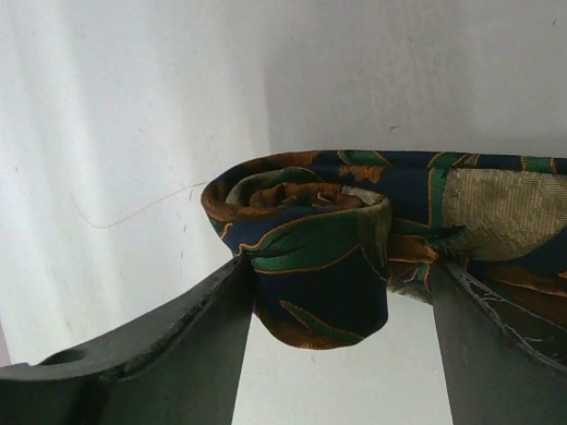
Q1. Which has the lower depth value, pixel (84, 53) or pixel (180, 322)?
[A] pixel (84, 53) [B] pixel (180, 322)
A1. B

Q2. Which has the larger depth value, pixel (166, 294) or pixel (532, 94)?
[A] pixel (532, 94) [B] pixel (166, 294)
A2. B

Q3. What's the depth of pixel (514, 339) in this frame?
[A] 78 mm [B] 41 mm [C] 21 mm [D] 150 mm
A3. A

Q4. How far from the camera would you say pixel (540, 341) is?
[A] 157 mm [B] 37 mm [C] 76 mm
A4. C

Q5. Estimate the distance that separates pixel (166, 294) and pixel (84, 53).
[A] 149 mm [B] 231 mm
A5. A

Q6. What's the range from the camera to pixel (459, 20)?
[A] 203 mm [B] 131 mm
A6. B

